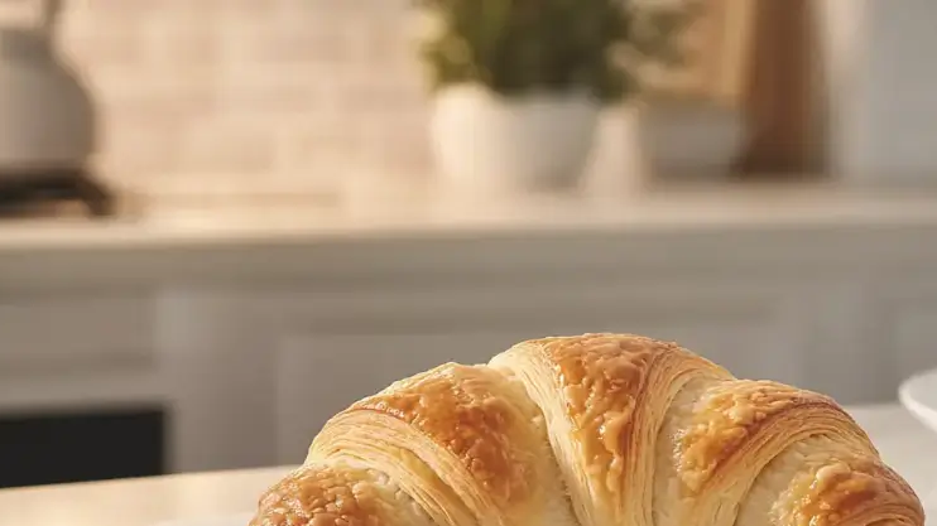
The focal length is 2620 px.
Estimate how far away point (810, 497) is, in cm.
67.8
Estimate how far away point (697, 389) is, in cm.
71.5
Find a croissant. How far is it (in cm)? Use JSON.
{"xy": [589, 478], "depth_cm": 68.1}
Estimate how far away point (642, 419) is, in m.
0.690
